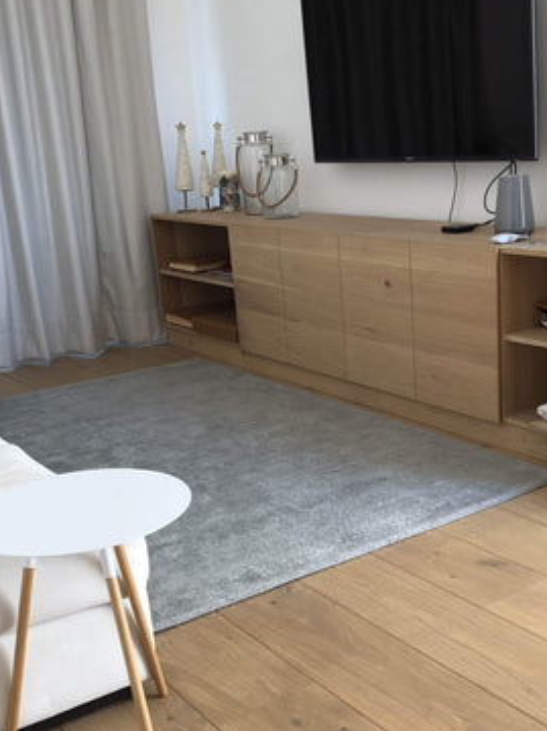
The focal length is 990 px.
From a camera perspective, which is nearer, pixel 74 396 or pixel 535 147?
pixel 535 147

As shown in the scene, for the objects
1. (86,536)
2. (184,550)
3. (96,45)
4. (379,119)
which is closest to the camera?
(86,536)

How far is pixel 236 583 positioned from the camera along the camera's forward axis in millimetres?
2274

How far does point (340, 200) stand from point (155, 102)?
1.20m

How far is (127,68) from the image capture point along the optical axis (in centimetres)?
474

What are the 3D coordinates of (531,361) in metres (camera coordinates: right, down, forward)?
(0.79, -0.01, 2.99)

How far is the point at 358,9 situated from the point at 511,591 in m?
2.39

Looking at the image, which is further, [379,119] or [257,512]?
[379,119]

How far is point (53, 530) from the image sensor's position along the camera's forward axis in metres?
1.56

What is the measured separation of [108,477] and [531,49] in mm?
2005

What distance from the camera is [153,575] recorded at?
7.71 ft

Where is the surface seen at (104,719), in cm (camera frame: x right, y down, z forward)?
(-31, 65, 181)

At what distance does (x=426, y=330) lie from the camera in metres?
3.19

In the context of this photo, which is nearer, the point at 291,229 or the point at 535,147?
the point at 535,147

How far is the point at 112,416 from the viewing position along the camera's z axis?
3723 mm

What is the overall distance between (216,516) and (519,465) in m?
0.90

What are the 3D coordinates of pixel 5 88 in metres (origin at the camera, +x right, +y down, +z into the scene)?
(-1.15, -1.19, 4.46)

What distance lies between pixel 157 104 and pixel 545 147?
2312 millimetres

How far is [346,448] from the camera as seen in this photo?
123 inches

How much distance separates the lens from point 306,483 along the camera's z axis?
2.86m

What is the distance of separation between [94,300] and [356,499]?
244cm

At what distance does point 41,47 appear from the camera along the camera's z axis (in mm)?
4513

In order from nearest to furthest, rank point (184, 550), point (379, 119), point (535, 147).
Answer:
point (184, 550) < point (535, 147) < point (379, 119)
